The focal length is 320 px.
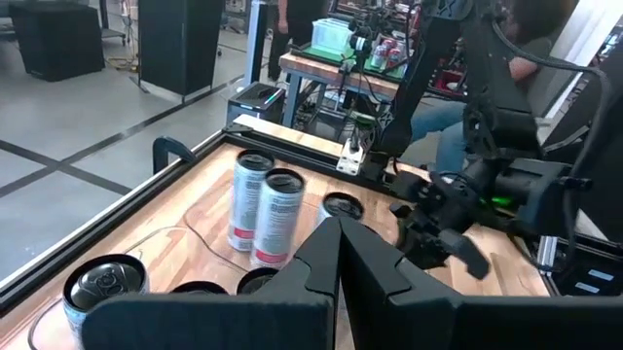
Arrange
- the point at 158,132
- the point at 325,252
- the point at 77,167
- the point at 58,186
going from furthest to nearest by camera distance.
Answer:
the point at 158,132 → the point at 77,167 → the point at 58,186 → the point at 325,252

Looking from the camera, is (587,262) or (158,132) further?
(158,132)

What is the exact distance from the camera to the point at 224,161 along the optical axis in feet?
2.30

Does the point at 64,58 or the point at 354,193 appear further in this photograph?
the point at 64,58

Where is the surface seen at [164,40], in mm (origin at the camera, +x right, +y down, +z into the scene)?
(-1317, -1211, 2756)

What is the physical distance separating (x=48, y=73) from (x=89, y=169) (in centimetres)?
149.0

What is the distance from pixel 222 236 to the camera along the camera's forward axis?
517 mm

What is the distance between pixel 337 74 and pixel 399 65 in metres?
0.41

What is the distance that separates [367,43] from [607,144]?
132.8cm

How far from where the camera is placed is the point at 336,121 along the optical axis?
2720 millimetres

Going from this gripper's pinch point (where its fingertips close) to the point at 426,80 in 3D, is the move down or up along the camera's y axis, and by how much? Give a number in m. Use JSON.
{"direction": "up", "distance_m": 0.198}

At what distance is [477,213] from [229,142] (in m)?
0.58

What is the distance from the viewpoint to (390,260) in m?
0.07

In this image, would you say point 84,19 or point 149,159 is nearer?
point 149,159

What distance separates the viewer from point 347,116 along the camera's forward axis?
275.4 centimetres

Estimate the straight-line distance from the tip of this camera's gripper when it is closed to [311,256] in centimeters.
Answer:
3.7

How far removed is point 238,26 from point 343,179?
16.370 ft

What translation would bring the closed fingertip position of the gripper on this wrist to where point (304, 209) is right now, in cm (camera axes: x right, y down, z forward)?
(-2.8, 4.4, 51.1)

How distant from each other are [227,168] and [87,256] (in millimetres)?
307

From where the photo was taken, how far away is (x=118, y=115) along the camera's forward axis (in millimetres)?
2509

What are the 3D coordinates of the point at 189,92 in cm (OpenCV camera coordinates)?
(-118.5, -80.9, 299.8)

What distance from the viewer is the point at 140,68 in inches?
116.69

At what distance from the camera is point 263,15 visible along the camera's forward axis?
10.071 ft

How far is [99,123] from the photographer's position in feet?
7.67

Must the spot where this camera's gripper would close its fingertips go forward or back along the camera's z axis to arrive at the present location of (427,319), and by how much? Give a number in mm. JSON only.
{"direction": "back", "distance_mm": 66}

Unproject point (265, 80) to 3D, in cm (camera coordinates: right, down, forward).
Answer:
(-54.1, -109.3, 353.5)

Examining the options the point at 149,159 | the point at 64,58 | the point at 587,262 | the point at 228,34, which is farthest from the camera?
the point at 228,34
